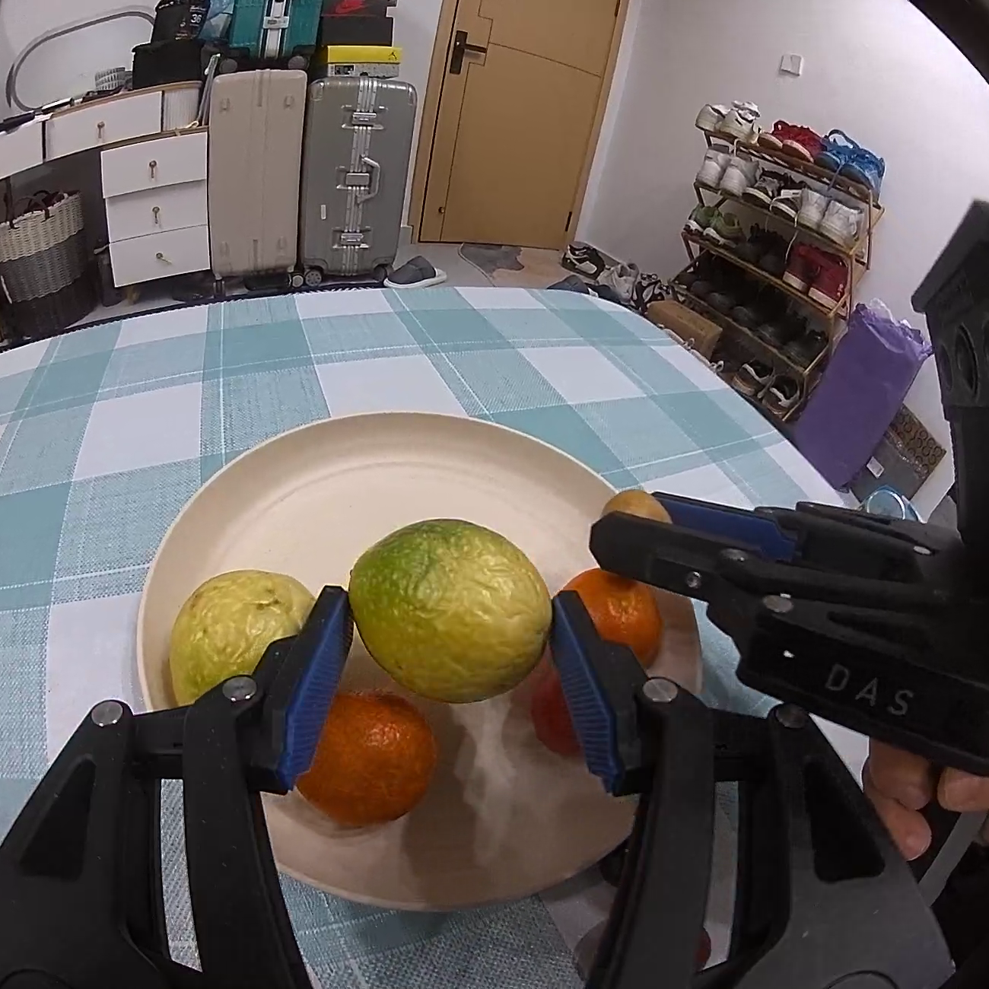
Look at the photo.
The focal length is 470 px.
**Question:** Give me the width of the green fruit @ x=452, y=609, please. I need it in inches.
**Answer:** 1.7 in.

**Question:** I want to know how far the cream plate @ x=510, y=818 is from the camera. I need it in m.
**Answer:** 0.116 m.

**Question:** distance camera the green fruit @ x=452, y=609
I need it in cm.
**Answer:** 9.8 cm.

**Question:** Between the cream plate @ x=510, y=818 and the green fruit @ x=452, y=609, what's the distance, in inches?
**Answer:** 3.2 in.

